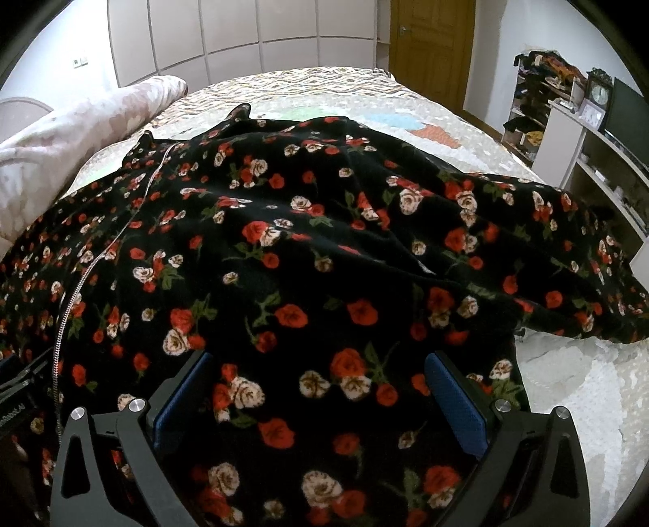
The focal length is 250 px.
The spot at pixel (500,371) and the spot at pixel (404,227) differ in depth, and the closer of them is the spot at pixel (500,371).
In camera coordinates, the spot at pixel (466,127) has a depth of 12.7in.
From the lens, the spot at pixel (189,318) is about 4.5in away.
